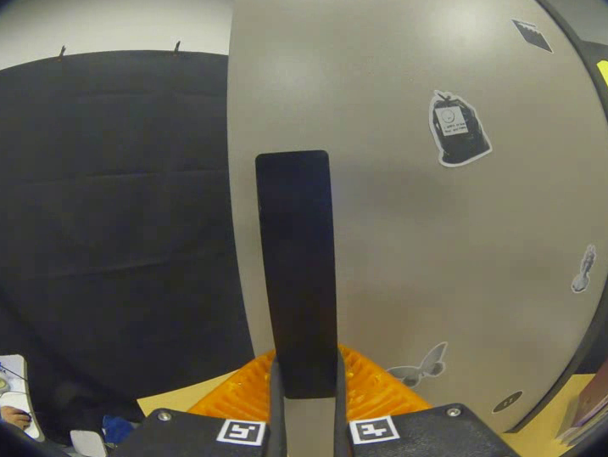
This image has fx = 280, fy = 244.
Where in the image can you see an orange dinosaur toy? Not in frame
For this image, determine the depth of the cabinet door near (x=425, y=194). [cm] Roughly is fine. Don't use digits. Fourteen centimetres
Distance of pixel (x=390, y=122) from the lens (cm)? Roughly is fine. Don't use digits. Fourteen centimetres
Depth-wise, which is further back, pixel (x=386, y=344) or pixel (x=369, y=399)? Pixel (x=386, y=344)
